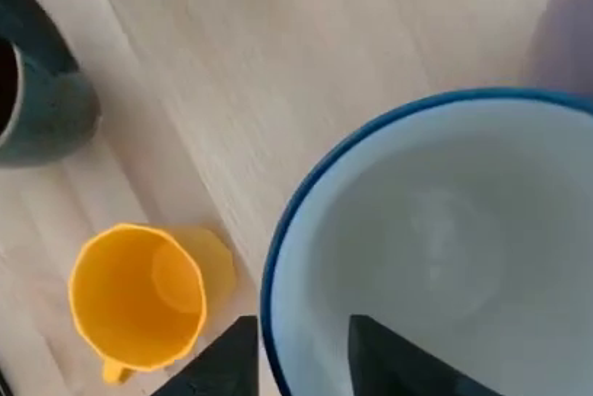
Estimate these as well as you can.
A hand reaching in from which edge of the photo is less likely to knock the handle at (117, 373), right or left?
Right.
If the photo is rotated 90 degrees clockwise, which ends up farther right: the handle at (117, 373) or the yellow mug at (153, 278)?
The yellow mug.
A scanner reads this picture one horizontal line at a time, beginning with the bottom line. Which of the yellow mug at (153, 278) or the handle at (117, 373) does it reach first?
The handle.
